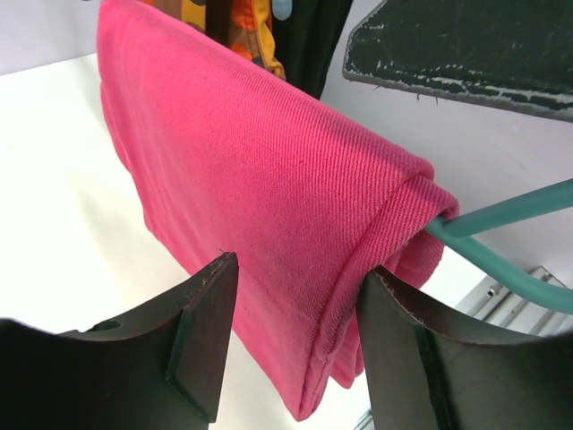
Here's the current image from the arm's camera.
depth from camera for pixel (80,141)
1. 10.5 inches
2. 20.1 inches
2. 20.1 inches
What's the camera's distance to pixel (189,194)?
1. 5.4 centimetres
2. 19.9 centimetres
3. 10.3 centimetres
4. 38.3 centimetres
2. 19.9 centimetres
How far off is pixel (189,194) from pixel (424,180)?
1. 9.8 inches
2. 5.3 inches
2. 5.3 inches
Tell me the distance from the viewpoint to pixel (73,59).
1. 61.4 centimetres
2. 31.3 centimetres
1. 61.4 centimetres
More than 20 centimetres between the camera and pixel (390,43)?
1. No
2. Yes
1. No
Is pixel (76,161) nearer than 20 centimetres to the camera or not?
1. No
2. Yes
1. No
